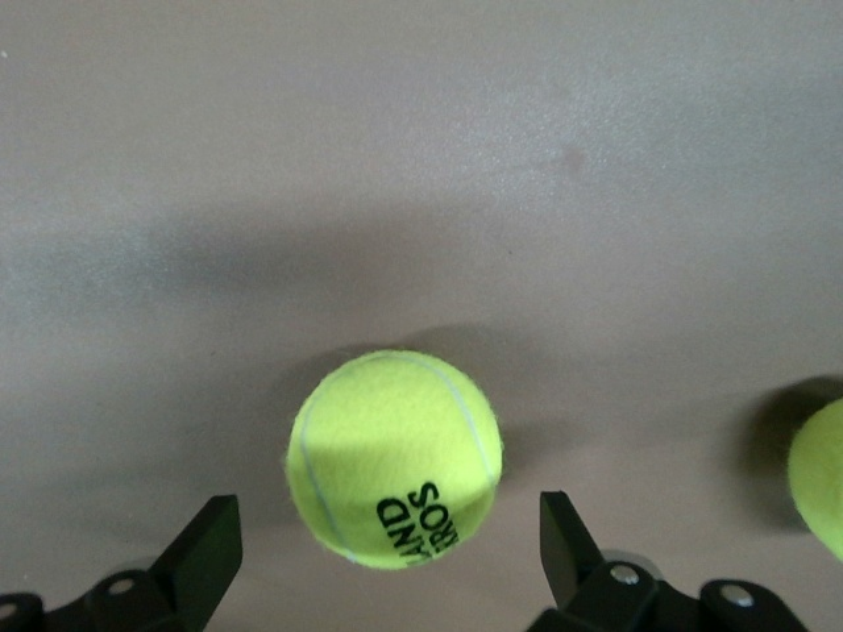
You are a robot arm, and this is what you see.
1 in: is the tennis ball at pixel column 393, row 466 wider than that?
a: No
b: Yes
b
